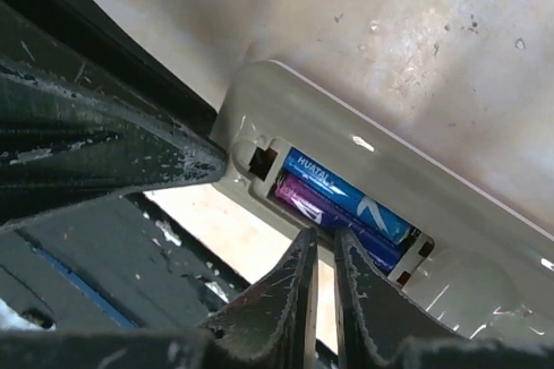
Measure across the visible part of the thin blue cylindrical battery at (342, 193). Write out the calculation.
Actual size ~ 4.2 cm
Edge pixels: (286, 156), (406, 236)
Size in pixels = sqrt((406 - 286)**2 + (236 - 156)**2) = 144 px
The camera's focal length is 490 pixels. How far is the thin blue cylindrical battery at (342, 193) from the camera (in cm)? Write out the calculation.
Distance = focal length * actual size / size in pixels = 490 * 4.2 / 144 = 14.3 cm
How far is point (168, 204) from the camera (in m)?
0.199
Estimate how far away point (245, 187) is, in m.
0.152
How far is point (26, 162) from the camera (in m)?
0.121
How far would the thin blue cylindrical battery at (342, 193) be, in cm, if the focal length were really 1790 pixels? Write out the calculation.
Distance = focal length * actual size / size in pixels = 1790 * 4.2 / 144 = 52.2 cm
